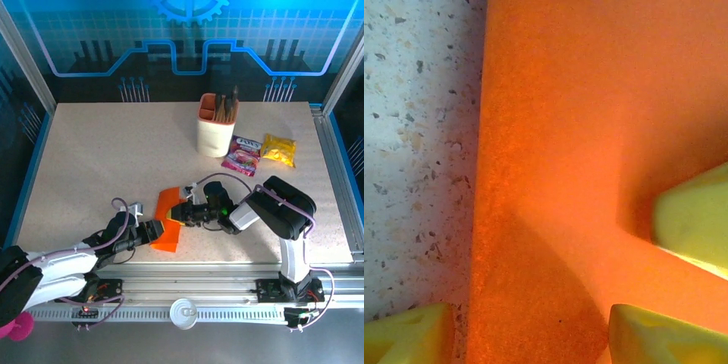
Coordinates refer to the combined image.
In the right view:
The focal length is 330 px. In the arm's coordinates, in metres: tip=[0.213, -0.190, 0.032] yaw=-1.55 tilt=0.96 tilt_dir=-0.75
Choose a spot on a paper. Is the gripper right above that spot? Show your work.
Paper: at (593, 101)
Spot straight below the gripper: (517, 318)
Gap right in the image ≈ 0.021 m
Gap up in the image ≈ 0.072 m
Image right, in the arm's axes = (cos(yaw), sin(yaw)) = (cos(-1.55), sin(-1.55)) = (0.021, -1.000)
Image up, in the arm's axes = (-sin(yaw), cos(yaw)) = (1.000, 0.021)
Move = gap right × image right + gap up × image up = 0.021 × (0.021, -1.000) + 0.072 × (1.000, 0.021) = (0.072, -0.019) m
Goal = tip + move = (0.213, -0.190) + (0.072, -0.019) = (0.285, -0.209) m
Distance to move = √(0.072² + (-0.019)²) = 0.074 m
Lined up (within 0.02 m)? 0.074 ≥ 0.02, so no
